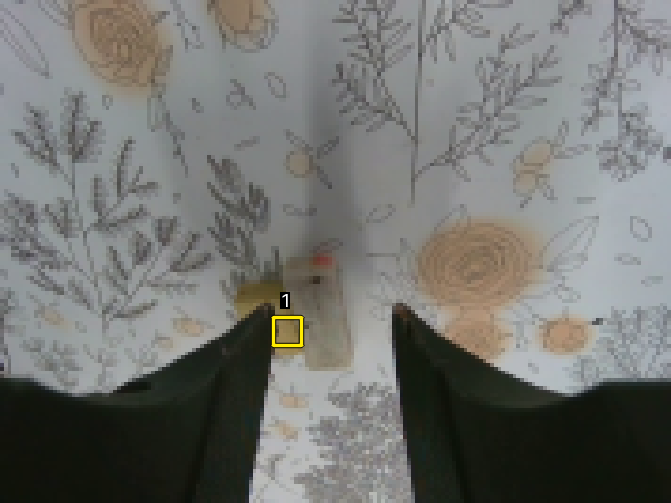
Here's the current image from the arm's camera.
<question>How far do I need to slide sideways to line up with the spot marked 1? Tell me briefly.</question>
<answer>Close to 1.8 cm left.</answer>
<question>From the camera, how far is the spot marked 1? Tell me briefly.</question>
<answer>Roughly 17.0 cm.</answer>
